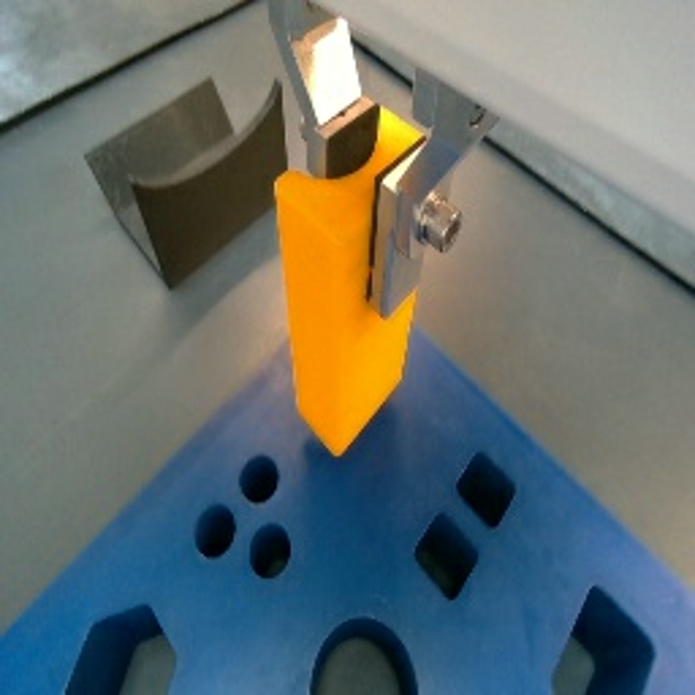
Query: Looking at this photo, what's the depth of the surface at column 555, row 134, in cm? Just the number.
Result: 6.6
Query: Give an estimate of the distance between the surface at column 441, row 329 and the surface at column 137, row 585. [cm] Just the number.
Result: 22.2
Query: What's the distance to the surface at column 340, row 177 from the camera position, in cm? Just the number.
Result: 13.0
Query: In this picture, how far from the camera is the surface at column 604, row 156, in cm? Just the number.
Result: 6.2
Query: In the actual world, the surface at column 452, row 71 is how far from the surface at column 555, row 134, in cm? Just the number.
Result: 2.0
